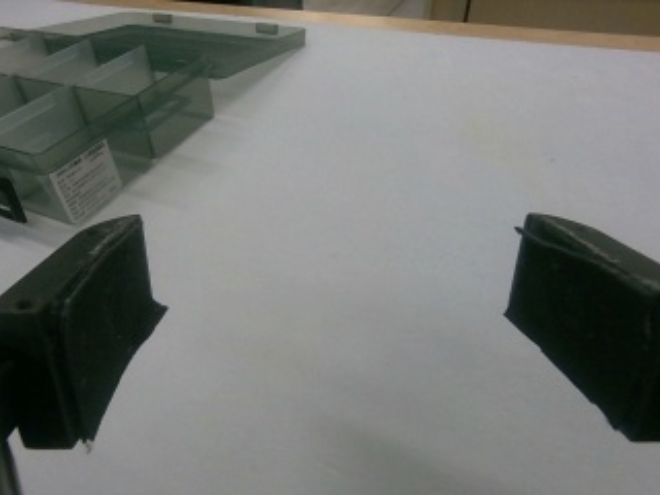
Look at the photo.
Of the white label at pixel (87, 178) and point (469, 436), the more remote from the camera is the white label at pixel (87, 178).
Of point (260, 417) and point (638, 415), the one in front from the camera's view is point (638, 415).
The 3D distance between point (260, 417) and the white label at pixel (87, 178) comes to 0.142 meters.
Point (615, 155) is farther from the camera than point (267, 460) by 0.114 meters.
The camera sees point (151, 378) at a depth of 0.153 meters.
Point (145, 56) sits 0.283 meters from the camera.
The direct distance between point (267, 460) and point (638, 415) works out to 0.097 meters.
